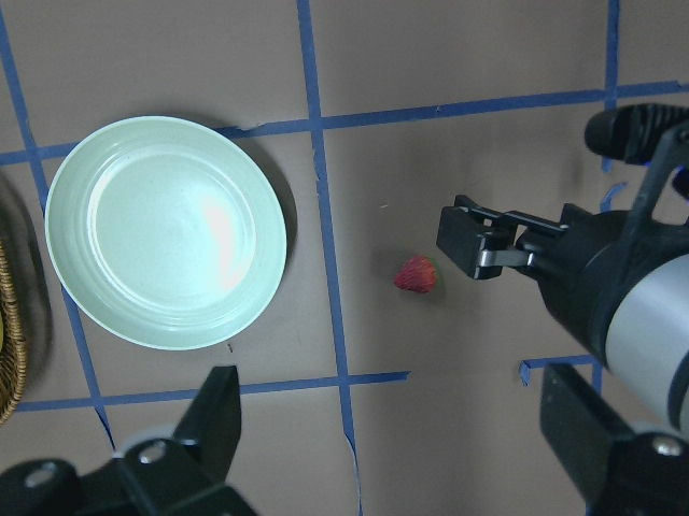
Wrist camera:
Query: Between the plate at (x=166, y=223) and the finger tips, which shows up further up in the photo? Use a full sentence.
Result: In the photo, the plate at (x=166, y=223) appears further up.
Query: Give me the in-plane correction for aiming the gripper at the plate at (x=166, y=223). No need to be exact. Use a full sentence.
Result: To aim the arm at the plate at (x=166, y=223), jog it 18 cm left and 1 cm up.
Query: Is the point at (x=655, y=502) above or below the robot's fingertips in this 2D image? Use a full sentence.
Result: In the 2D image, the point at (x=655, y=502) is below the robot's fingertips.
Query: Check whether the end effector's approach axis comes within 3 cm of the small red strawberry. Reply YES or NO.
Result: NO
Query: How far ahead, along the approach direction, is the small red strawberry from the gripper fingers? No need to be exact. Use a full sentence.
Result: Along the gripper's pointing direction, the small red strawberry lies ahead of the fingertips by 28 cm.
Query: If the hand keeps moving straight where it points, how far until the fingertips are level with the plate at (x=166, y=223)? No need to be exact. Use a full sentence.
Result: Along the gripper's pointing direction, the plate at (x=166, y=223) lies ahead of the fingertips by 27 cm.
